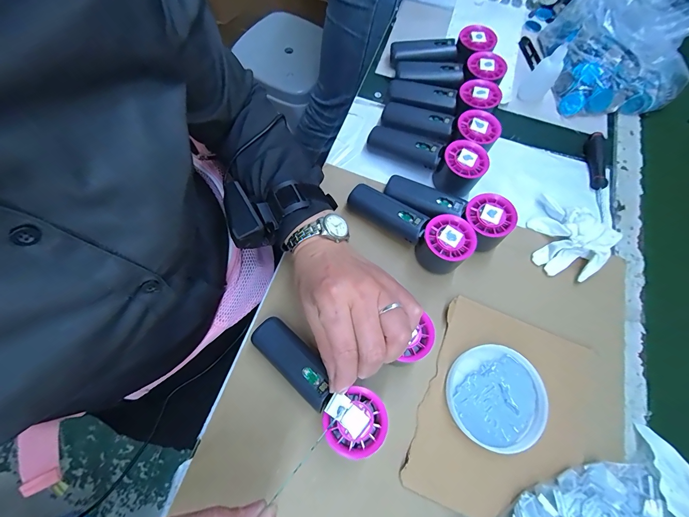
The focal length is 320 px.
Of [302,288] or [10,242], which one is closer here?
[10,242]

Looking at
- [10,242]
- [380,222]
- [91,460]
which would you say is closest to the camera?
[10,242]

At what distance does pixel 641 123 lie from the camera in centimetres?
52.5

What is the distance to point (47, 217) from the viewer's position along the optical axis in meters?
0.167

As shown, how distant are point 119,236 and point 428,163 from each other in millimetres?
353

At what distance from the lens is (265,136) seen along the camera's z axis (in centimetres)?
33.9

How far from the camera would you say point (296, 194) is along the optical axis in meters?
0.317

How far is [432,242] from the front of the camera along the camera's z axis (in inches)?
14.20

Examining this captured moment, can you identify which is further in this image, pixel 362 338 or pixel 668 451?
pixel 668 451

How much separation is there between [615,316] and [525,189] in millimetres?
193

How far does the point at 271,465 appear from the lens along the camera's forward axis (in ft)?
1.019

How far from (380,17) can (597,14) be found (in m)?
0.349

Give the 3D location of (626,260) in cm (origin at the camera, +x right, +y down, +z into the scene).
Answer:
(37.1, 0.2, 42.3)

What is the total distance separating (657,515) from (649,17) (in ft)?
2.166

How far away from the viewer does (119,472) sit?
899 millimetres

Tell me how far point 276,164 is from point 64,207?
0.621 feet

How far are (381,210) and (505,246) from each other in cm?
17.7

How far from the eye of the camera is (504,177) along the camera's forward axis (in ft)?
1.524

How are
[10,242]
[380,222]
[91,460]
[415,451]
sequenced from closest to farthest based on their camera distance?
[10,242] → [415,451] → [380,222] → [91,460]

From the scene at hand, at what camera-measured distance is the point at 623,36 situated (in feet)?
1.614

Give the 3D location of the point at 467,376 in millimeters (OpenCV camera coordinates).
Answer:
(133, 128, 349)

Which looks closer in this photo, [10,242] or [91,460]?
[10,242]

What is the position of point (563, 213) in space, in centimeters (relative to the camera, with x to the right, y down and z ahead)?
(28.7, -5.9, 42.2)
